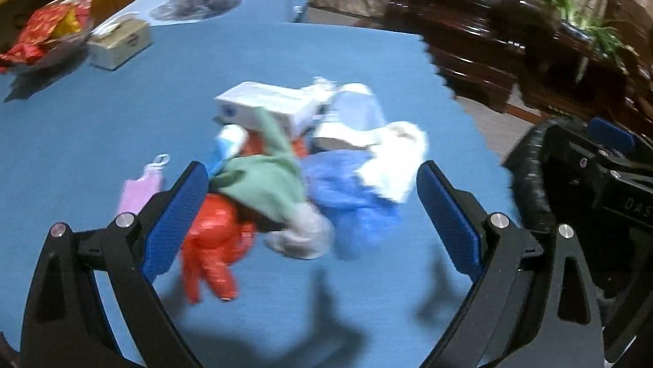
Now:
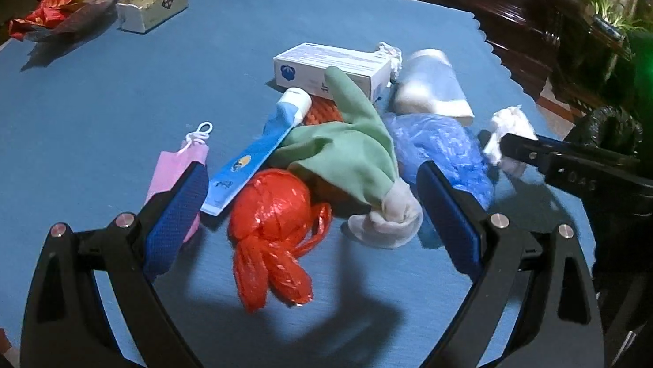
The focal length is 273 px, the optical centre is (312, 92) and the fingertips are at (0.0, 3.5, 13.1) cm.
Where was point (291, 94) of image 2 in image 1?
[227, 131]
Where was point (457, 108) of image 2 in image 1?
[372, 136]
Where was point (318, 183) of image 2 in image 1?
[240, 205]
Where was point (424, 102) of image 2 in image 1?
[336, 135]
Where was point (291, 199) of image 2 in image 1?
[220, 217]
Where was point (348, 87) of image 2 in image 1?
[268, 126]
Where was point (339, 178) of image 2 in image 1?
[252, 201]
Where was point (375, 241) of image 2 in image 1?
[290, 252]
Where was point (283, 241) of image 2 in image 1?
[215, 250]
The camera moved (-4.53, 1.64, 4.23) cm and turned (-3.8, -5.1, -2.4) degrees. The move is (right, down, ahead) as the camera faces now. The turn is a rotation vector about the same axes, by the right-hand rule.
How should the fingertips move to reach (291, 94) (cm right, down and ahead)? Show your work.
In image 1: (227, 131)
Lens distortion: too large to triangulate
Depth by eye ≈ 23.3 cm
Right of the camera = (x - centre x) * depth / focal length = (291 - 312) * 23.3 / 273 = -1.8 cm
Down from the camera = (y - centre y) * depth / focal length = (94 - 92) * 23.3 / 273 = 0.2 cm
From the fingertips = (right, down, depth) - fingertips = (-1.8, 0.2, 23.3) - (0.0, 3.5, 13.1) = (-1.8, -3.3, 10.2) cm
Between the fingers? no
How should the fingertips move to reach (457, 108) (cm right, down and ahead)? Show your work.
In image 1: (372, 136)
Lens distortion: too large to triangulate
Depth by eye ≈ 22.5 cm
Right of the camera ≈ 13.3 cm
Down from the camera ≈ 1.5 cm
From the fingertips = (right, down, depth) - fingertips = (13.3, 1.5, 22.5) - (0.0, 3.5, 13.1) = (13.3, -2.0, 9.4) cm
Between the fingers? no
